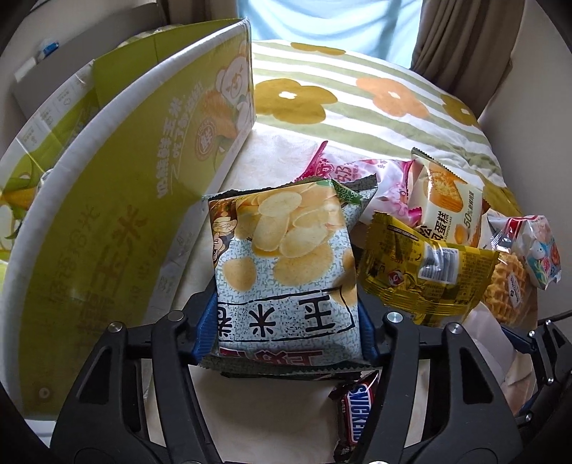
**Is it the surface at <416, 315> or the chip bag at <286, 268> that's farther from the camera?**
the surface at <416, 315>

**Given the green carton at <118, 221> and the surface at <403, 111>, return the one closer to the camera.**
the green carton at <118, 221>

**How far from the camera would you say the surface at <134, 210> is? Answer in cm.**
8.2 cm

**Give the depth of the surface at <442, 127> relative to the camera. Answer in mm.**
593 mm

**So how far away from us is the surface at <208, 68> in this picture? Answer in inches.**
3.9 in

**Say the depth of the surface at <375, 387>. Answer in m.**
0.108 m

